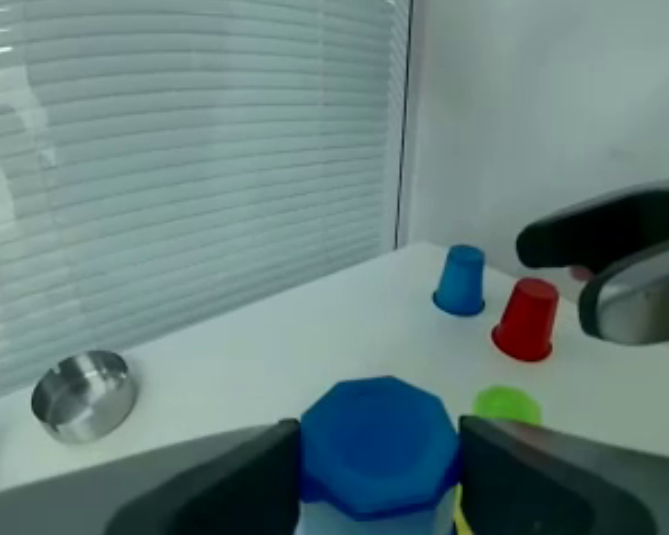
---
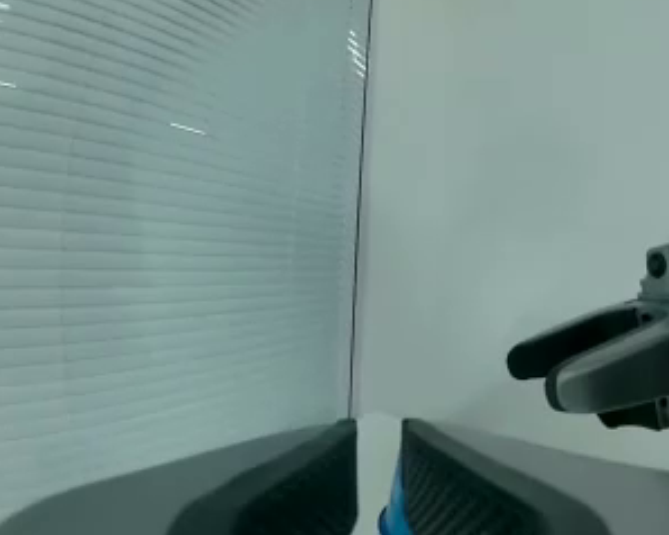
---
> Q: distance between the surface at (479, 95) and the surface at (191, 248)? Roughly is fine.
61cm
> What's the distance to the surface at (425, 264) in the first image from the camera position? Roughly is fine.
54cm
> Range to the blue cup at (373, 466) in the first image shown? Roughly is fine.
8cm
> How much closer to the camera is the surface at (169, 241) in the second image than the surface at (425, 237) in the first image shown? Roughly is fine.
19cm
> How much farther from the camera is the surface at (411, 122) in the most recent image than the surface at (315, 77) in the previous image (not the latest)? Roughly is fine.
23cm
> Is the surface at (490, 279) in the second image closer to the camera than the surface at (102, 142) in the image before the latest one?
No
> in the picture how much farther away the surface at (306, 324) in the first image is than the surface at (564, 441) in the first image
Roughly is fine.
35cm
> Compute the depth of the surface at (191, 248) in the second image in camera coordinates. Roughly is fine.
49cm
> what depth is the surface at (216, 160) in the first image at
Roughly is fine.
43cm
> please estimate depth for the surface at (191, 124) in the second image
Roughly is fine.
46cm
